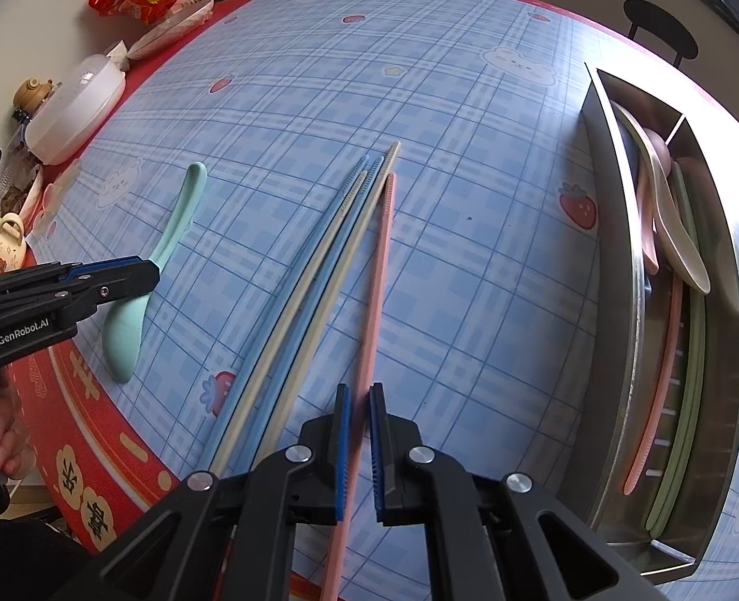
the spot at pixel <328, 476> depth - 69 mm
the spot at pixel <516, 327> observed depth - 130 mm
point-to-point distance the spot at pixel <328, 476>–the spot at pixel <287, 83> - 274 mm
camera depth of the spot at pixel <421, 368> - 131 mm
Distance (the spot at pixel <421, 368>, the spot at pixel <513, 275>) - 61 mm
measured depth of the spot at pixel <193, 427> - 137 mm
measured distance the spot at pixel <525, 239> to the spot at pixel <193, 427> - 193 mm
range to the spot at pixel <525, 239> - 142 mm
